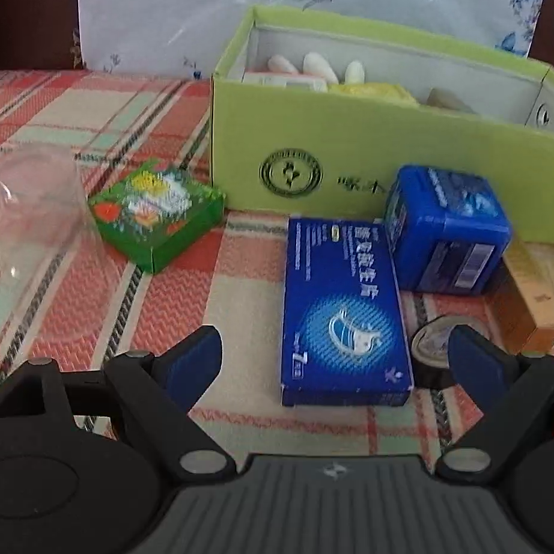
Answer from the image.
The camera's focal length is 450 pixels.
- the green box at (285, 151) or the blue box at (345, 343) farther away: the green box
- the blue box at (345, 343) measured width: 6 cm
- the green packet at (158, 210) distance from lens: 24 cm
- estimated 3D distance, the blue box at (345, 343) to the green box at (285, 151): 11 cm
